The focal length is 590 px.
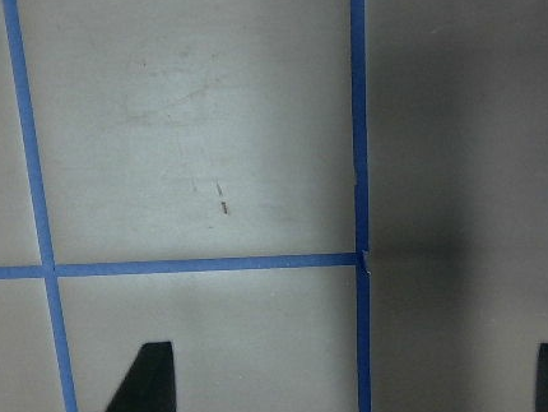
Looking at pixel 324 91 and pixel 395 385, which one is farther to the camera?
pixel 395 385

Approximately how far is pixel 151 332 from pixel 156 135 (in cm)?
15.8

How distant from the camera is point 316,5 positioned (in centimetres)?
39.9

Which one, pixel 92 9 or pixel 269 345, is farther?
pixel 269 345

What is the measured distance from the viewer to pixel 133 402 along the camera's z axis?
119 mm

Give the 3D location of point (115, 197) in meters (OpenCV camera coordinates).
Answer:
(-0.119, -0.007, 0.448)

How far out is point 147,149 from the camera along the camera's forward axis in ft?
1.429

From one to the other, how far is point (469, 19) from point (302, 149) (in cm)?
14.7

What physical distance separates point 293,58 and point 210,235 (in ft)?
0.481

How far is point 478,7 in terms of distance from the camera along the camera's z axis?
1.286 feet

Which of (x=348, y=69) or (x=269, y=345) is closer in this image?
(x=348, y=69)

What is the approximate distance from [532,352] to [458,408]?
0.074 m

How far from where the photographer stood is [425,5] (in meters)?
0.394

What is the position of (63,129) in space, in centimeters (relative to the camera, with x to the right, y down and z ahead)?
(-15.4, -5.6, 43.5)

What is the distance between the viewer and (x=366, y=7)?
397mm

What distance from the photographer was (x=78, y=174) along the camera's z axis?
1.458ft

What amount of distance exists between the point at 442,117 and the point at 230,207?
0.554 feet

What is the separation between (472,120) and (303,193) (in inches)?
5.20

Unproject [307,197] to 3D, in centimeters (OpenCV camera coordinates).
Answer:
(2.5, -0.7, 43.8)

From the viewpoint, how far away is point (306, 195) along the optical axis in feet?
1.436

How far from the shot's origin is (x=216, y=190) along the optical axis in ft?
1.447
